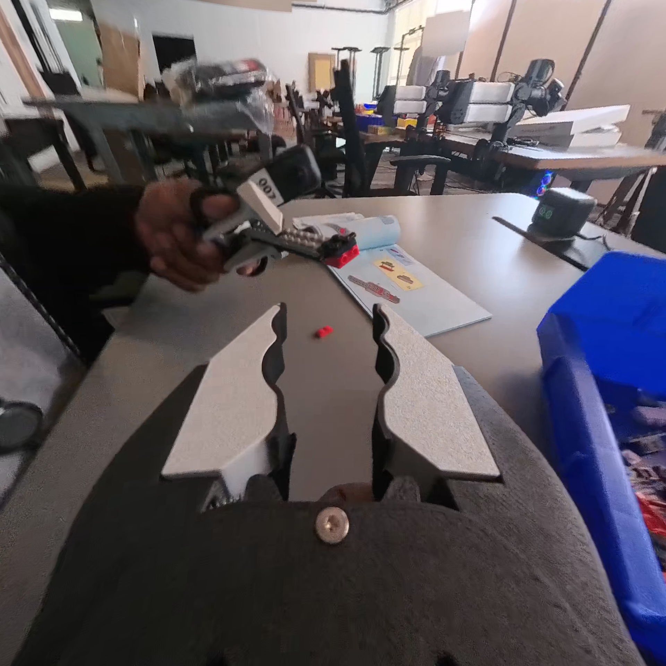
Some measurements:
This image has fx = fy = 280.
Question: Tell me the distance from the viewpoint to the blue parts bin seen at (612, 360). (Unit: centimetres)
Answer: Its depth is about 23.1 cm.

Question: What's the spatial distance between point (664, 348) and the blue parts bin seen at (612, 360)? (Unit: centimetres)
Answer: Approximately 3.0 cm.

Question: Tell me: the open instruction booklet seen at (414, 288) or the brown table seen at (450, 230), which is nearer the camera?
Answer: That would be the open instruction booklet.

